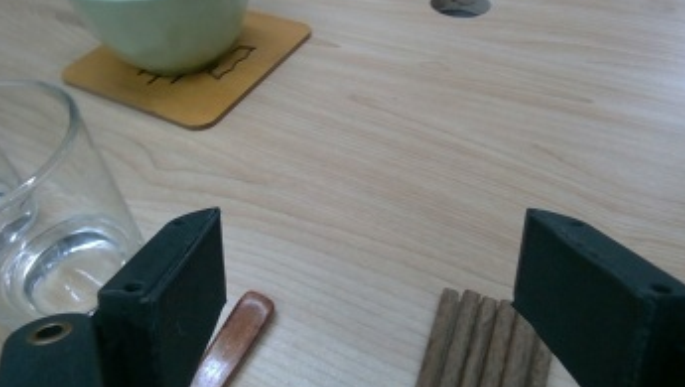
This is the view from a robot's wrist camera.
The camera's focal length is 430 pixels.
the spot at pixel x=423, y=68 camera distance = 30.6 cm
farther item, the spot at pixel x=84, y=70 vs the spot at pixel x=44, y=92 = the spot at pixel x=84, y=70
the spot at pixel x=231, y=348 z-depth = 16.9 cm
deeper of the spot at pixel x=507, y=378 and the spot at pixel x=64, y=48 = the spot at pixel x=64, y=48
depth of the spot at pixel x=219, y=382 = 16.1 cm
